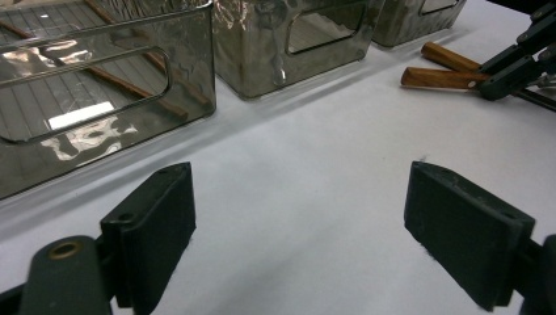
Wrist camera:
Which is more close to camera, the surface at (289, 171) or the surface at (302, 124)? Tell me briefly. The surface at (289, 171) is in front.
Tell me how far into the scene the surface at (260, 200) sits, measured from the camera. (in cm) Tell me briefly. The camera is 16.5 cm from the surface at (260, 200).
Of the surface at (429, 142) and the surface at (493, 84), which sits deeper in the scene? Tell me briefly. The surface at (493, 84), it's more distant.
what is distance of the surface at (386, 51) to the camera
(in cm) Tell me briefly. Approximately 30.9 cm.
Distance of the surface at (33, 97) from the lens, in cm? Tell me briefly. I'd estimate 20.2 cm.
